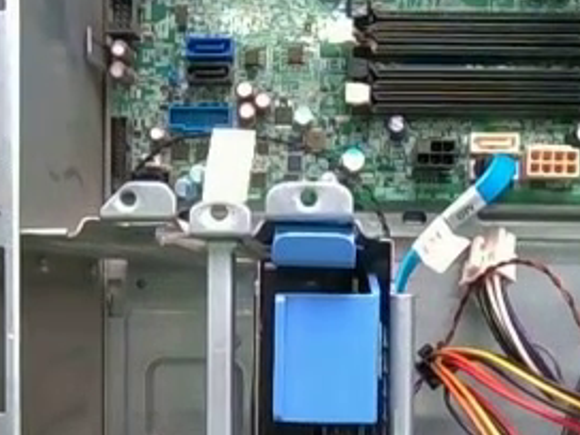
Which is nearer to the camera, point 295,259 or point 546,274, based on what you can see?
point 295,259

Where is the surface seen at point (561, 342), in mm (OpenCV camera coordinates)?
(104, 48, 318)

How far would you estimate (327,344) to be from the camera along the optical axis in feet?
0.558

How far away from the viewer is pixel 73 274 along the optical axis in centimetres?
28.8

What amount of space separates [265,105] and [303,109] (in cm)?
1.4

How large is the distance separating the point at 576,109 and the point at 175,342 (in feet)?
0.569

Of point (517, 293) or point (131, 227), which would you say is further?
point (517, 293)

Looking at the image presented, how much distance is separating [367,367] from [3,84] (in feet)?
0.297

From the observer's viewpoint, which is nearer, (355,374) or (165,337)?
(355,374)

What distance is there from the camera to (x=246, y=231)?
0.171 metres

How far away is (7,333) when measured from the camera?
164 mm

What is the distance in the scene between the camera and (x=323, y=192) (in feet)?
0.564

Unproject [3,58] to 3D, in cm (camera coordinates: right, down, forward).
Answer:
(-5.5, -3.0, 16.7)

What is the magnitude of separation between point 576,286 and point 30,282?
0.200m

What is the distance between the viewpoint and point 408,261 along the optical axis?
26.3cm

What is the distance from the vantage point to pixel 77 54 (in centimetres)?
29.6

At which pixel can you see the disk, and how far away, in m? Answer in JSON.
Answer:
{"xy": [327, 374], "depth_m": 0.170}

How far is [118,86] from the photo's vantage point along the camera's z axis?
32.2 centimetres
